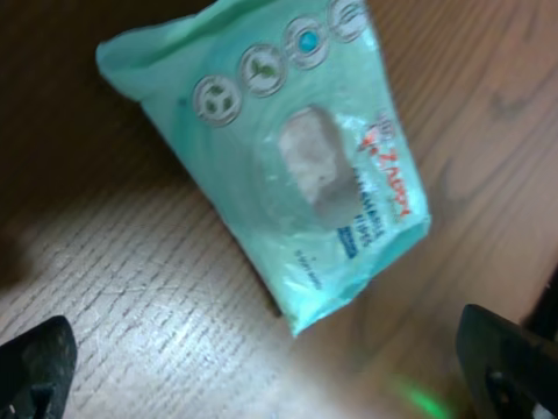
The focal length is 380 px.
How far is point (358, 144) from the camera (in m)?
0.135
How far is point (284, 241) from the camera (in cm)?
13.1
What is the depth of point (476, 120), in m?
0.225
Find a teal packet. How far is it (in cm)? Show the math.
Pixel: (284, 163)
Edge pixels: (201, 190), (380, 58)
Span in pixels = √((380 − 201)² + (190 − 58)²) = 222 px
Physical span ≈ 7.6 cm
Depth = focal length × physical span ÷ span in pixels = 380 × 7.6 ÷ 222 = 13.0 cm
